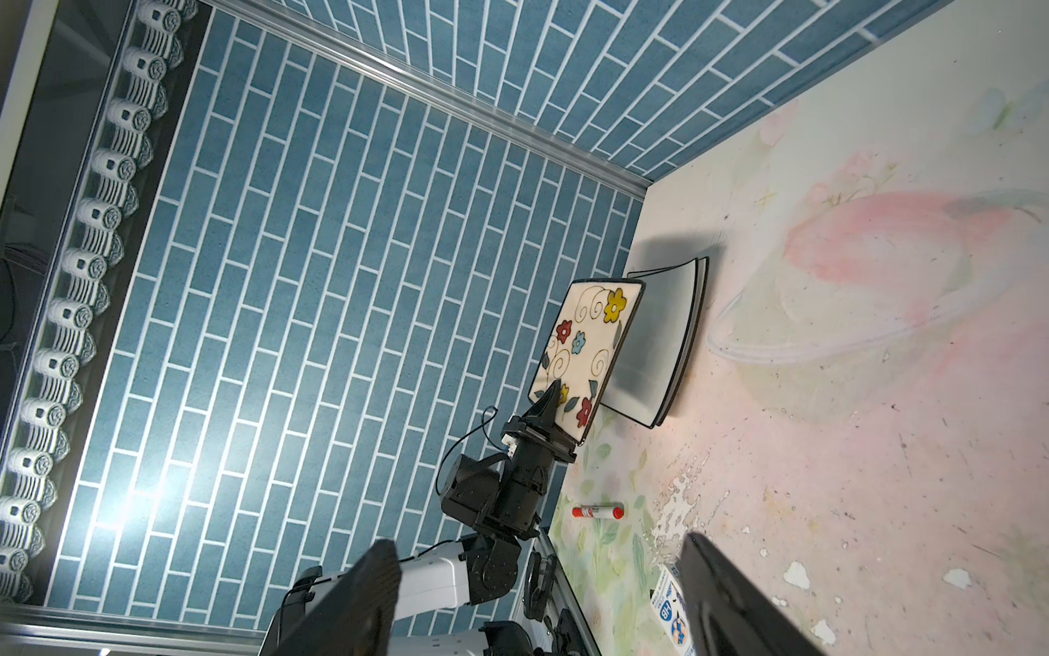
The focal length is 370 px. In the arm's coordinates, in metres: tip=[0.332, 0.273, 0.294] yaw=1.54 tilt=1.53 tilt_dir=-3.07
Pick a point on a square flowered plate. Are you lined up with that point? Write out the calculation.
Square flowered plate: at (591, 324)
Going straight down, the gripper lands: right of the image
Gap right in the image ≈ -0.123 m
Gap up in the image ≈ 0.401 m
Image right, in the arm's axes = (cos(yaw), sin(yaw)) = (cos(1.54), sin(1.54)) = (0.031, 1.000)
Image up, in the arm's axes = (-sin(yaw), cos(yaw)) = (-1.000, 0.031)
Move = gap right · image right + gap up · image up = -0.123 · (0.031, 1.000) + 0.401 · (-1.000, 0.031) = (-0.405, -0.111) m
Goal = tip + move = (0.332, 0.273) + (-0.405, -0.111) = (-0.073, 0.162) m
Distance to move = √((-0.405)² + (-0.111)²) = 0.420 m
Lined up (within 0.02 m)? 0.420 ≥ 0.02, so no
